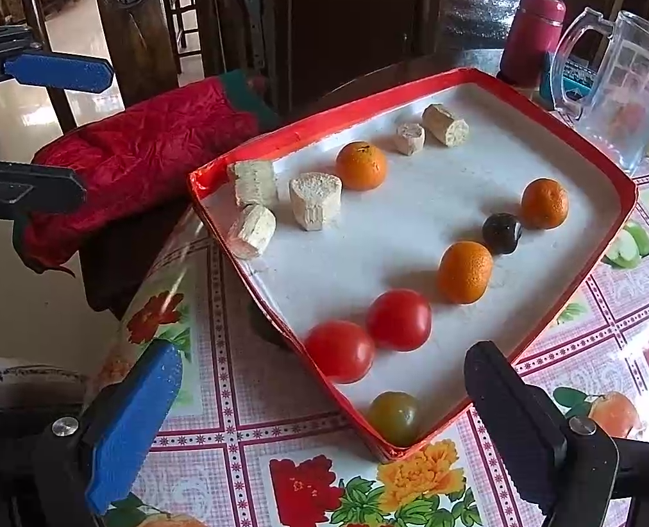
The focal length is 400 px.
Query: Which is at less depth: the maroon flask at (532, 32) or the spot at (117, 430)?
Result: the spot at (117, 430)
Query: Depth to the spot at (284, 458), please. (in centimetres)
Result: 17.0 centimetres
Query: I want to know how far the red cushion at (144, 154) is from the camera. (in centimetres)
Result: 56.3 centimetres
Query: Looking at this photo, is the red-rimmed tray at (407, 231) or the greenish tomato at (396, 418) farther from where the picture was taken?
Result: the red-rimmed tray
